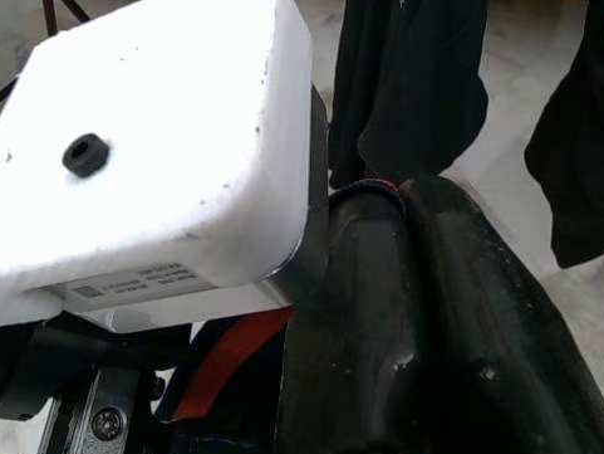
the spot at pixel (119, 253) depth value (millimeters): 59
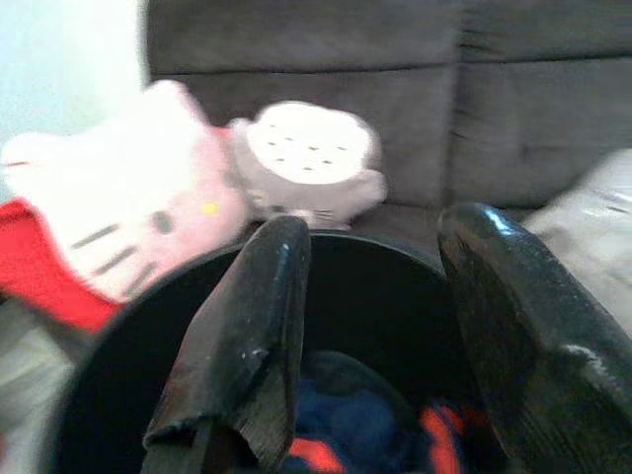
the spot at pixel (455, 115) depth value (millimeters): 921
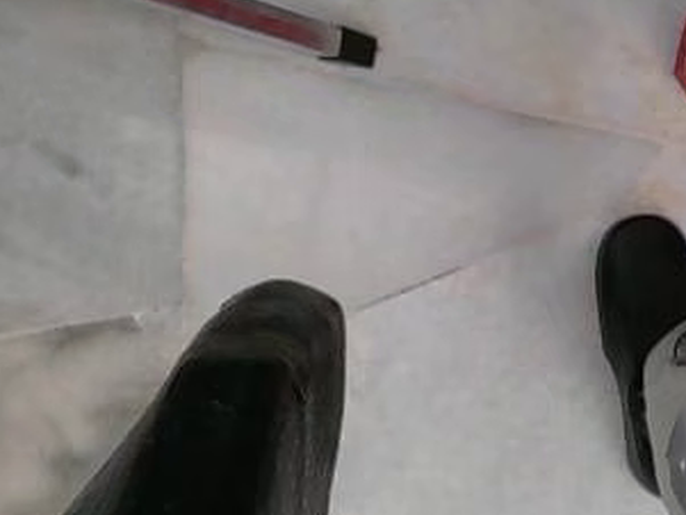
the spot at pixel (233, 206) depth value (millimeters): 677
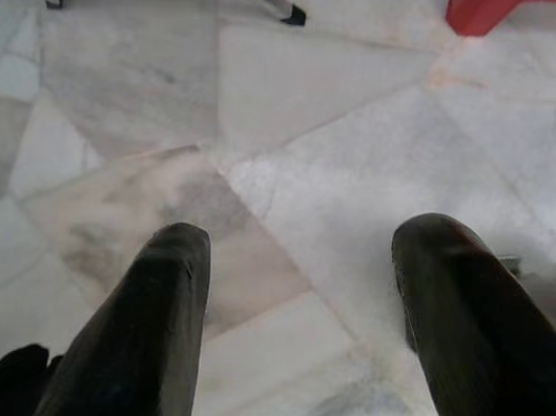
the spot at pixel (377, 3) depth value (millimeters): 649
